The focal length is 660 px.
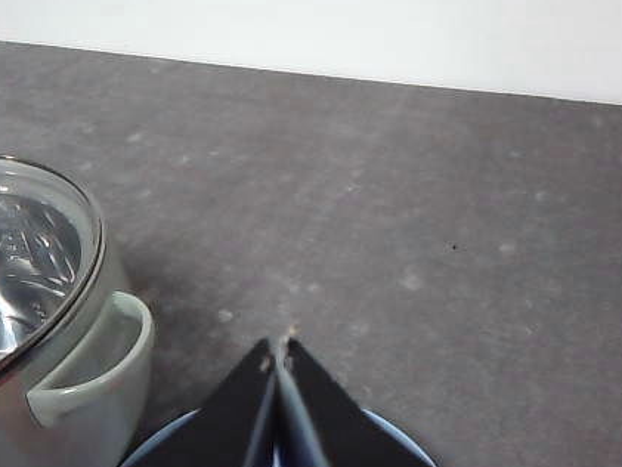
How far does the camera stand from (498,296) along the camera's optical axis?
0.500 meters

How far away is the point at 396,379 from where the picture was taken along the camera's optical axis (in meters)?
0.443

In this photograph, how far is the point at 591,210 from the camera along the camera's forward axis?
0.576 metres

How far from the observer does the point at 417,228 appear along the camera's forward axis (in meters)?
0.570

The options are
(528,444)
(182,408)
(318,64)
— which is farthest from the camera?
(318,64)

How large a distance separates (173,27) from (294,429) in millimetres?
845

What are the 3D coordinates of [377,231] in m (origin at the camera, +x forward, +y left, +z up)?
(0.570, -0.056, 0.002)

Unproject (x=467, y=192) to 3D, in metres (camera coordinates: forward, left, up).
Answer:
(0.606, -0.140, 0.037)

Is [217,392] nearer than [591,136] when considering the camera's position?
Yes

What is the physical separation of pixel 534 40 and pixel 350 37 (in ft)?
0.669

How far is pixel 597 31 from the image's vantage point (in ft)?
2.281

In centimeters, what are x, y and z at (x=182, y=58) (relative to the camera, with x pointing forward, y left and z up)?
(89.3, 17.4, 23.7)

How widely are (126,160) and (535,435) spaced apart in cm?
47.0

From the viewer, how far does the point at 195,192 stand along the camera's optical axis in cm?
62.9

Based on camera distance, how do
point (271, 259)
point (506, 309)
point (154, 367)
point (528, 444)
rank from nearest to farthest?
point (528, 444)
point (154, 367)
point (506, 309)
point (271, 259)

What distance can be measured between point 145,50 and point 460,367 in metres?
0.657

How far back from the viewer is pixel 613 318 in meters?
0.478

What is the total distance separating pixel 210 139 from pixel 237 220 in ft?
0.505

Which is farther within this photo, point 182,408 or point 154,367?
point 154,367

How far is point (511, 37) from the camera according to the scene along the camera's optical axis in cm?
72.8

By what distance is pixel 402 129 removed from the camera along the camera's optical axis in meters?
0.704

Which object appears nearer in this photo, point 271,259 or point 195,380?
point 195,380

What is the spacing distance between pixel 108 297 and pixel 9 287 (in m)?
0.142
